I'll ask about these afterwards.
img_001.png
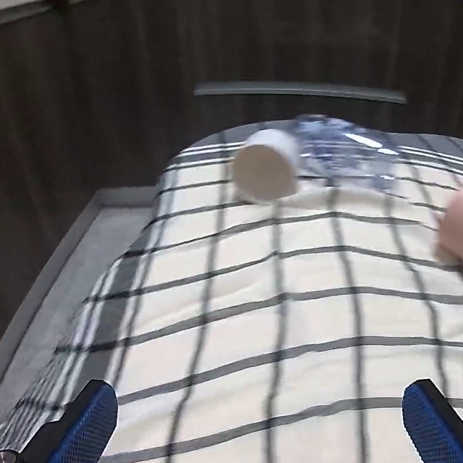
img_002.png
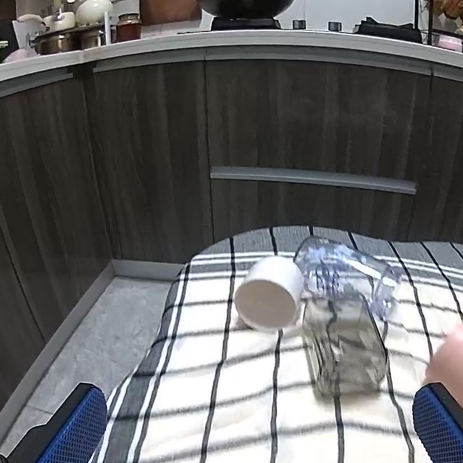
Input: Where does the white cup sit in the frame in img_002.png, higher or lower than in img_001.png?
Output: lower
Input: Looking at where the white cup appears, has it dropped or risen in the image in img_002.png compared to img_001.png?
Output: dropped
